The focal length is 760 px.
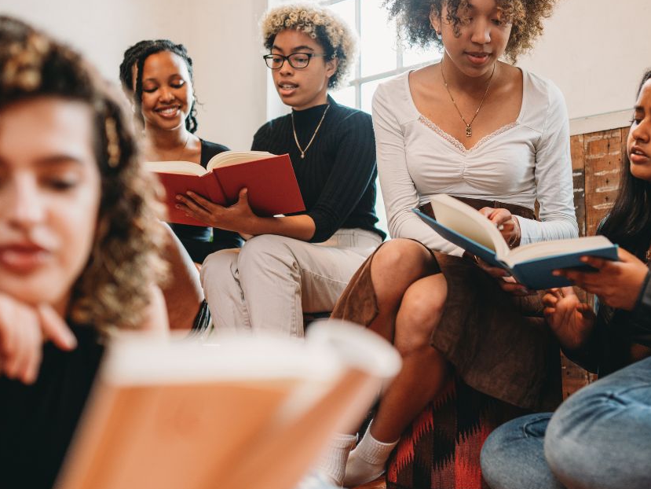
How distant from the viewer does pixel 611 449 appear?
1.06m

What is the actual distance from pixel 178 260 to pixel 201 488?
1.31 m

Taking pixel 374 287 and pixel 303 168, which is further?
pixel 303 168

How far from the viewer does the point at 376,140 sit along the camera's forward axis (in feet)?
5.68

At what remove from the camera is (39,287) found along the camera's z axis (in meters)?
0.53

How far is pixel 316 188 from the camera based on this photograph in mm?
2025

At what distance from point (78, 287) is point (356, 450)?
944 mm

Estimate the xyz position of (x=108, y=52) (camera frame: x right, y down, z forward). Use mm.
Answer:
(-952, -845, 3406)

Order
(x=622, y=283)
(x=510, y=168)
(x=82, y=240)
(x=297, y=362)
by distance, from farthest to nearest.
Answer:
(x=510, y=168)
(x=622, y=283)
(x=82, y=240)
(x=297, y=362)

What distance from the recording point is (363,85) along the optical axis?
126 inches

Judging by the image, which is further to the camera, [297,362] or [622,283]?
[622,283]

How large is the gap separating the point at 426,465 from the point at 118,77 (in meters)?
2.71

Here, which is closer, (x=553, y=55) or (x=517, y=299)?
(x=517, y=299)

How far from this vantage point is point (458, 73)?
68.1 inches

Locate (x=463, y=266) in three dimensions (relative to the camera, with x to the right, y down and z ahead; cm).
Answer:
(26, 4, 142)

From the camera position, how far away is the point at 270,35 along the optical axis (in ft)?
7.27

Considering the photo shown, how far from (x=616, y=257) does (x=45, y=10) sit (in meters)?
2.86

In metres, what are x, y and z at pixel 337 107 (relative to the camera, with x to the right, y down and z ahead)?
(0.03, -0.39, 2.17)

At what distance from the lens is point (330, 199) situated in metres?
1.91

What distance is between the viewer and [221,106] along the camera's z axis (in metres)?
3.55

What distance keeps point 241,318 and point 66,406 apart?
121 centimetres

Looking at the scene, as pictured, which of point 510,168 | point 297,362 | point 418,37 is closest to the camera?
point 297,362

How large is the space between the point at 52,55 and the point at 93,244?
6.1 inches
